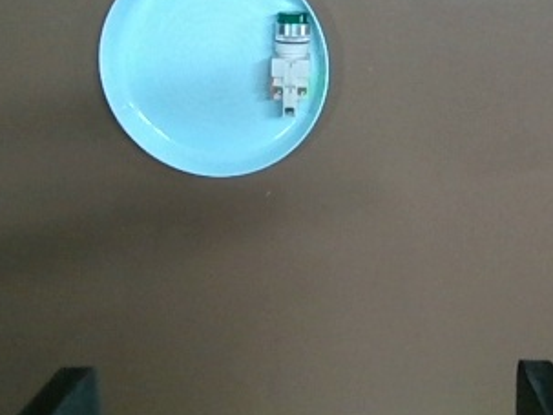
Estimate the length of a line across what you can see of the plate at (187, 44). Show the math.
True size ~ 18.5 cm
Opposite edges: (99, 63), (327, 63)
Size in the image = 327 - 99 = 228 px
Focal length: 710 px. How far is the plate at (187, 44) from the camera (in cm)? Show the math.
Depth = focal length * true size / size in the image = 710 * 18.5 / 228 = 57.6 cm
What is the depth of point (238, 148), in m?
0.599
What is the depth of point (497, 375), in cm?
66.4
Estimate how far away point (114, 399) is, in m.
0.673
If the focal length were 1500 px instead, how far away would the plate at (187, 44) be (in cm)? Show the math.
Depth = focal length * true size / size in the image = 1500 * 18.5 / 228 = 121.7 cm
